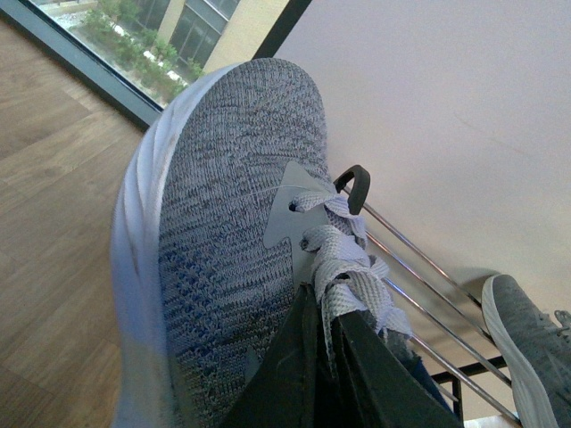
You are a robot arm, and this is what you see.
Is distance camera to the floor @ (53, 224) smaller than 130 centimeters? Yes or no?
Yes

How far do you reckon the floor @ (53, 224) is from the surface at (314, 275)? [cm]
roughly 80.2 centimeters

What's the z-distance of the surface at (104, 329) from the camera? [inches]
Looks like 25.5 inches.

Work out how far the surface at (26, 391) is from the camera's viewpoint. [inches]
Somewhere near 20.9 inches.

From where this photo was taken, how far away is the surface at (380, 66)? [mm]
Roughly 479 millimeters.

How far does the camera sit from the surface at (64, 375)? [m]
Approximately 0.568 meters.

